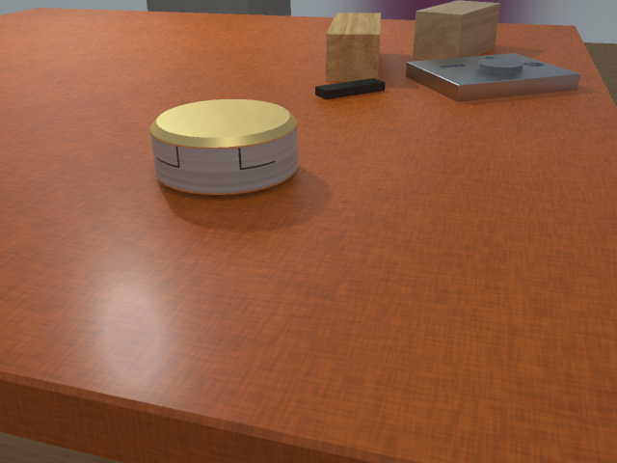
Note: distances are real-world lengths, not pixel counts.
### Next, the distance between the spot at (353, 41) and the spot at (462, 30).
13.5cm

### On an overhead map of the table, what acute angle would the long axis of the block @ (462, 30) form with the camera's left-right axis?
55 deg

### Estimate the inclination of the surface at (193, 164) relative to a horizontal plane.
90 deg

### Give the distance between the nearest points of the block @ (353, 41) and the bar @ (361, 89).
1.7cm

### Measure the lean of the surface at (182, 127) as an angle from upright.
90 deg

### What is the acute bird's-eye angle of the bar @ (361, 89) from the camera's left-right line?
28 deg

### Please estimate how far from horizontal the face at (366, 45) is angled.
90 deg

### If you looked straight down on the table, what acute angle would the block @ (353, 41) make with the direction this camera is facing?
6 deg

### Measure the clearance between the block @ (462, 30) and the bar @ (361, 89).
12.6cm

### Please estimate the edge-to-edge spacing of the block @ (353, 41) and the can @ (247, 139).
19.8cm

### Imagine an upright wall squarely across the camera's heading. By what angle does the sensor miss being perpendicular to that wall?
63 deg

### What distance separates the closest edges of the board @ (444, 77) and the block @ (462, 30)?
3.0cm

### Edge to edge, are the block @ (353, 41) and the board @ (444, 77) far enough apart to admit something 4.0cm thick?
no

